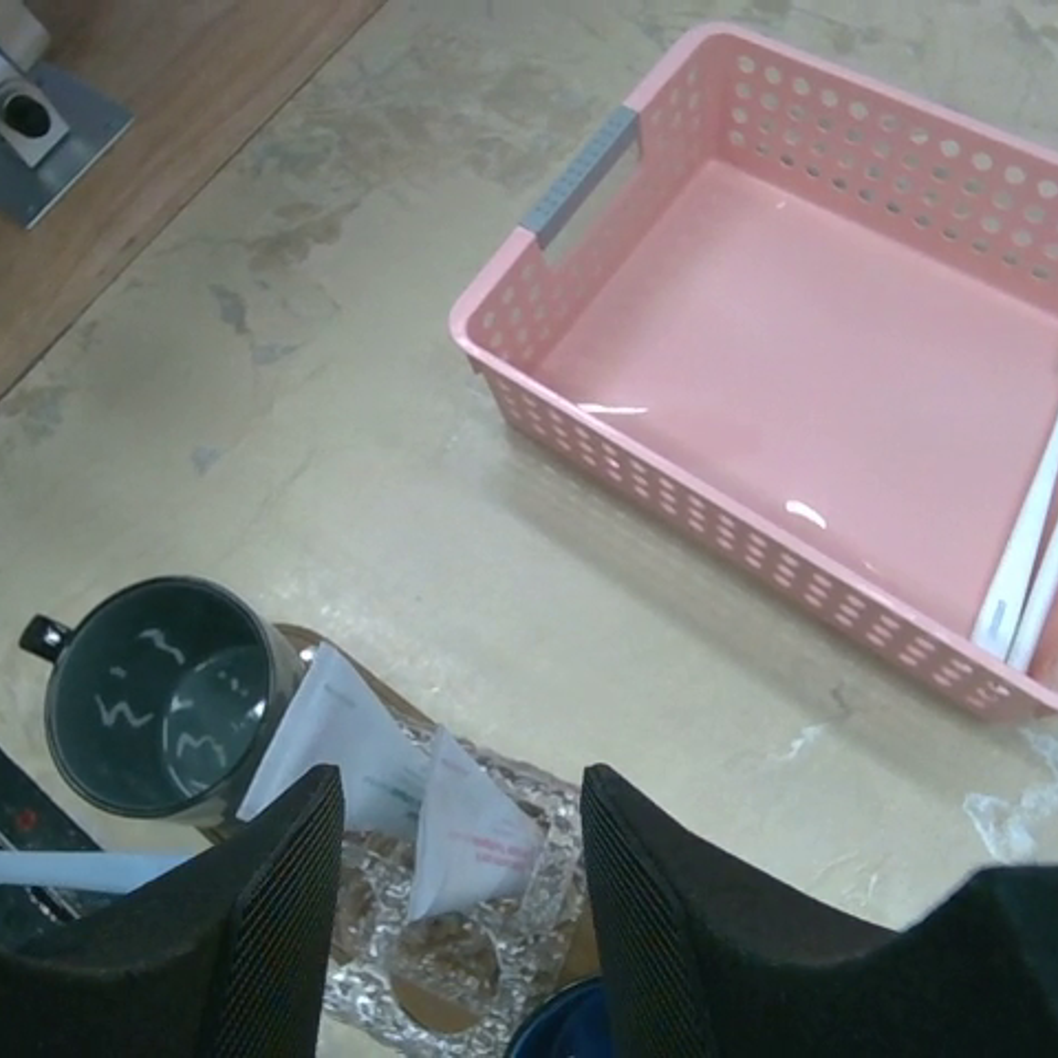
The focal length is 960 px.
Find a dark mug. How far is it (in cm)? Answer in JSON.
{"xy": [177, 673], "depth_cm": 42.7}
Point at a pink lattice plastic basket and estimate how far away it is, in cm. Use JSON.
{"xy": [768, 340], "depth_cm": 47.9}
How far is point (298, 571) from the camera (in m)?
0.48
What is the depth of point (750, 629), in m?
0.43
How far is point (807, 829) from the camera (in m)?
0.40
